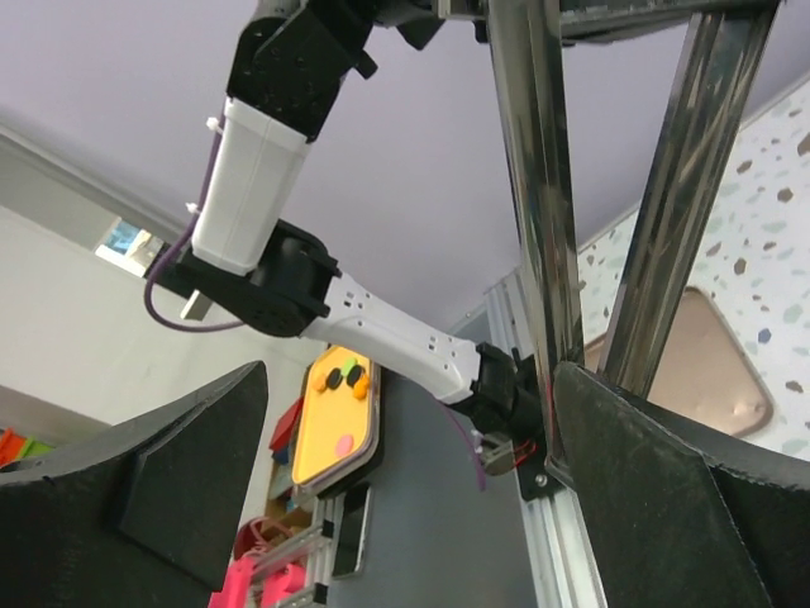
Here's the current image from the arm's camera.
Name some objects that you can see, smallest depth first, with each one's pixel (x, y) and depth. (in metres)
- beige tray: [704, 376]; 0.506 m
- smartphone: [349, 552]; 0.808 m
- pink round object: [344, 445]; 0.885 m
- red plastic part: [277, 587]; 0.904 m
- yellow tray: [336, 426]; 0.942 m
- black round object: [334, 379]; 1.040 m
- red plastic part: [12, 443]; 2.000 m

